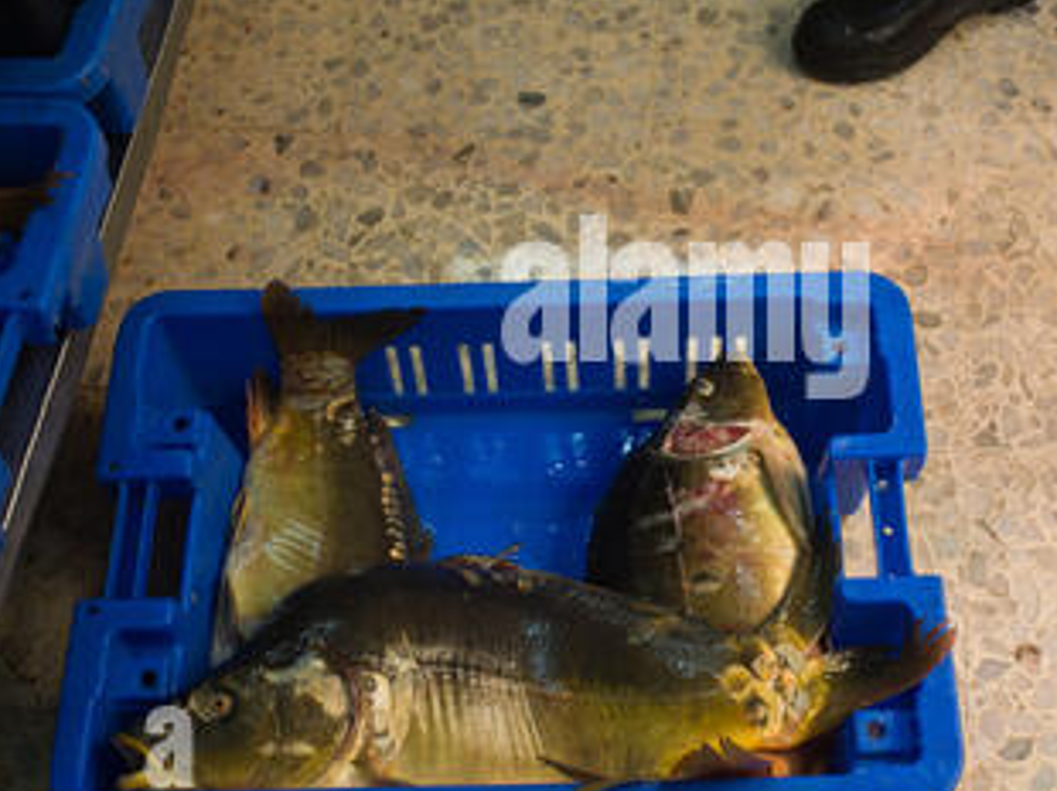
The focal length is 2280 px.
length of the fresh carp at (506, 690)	0.6 m
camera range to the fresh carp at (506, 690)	1.5 m
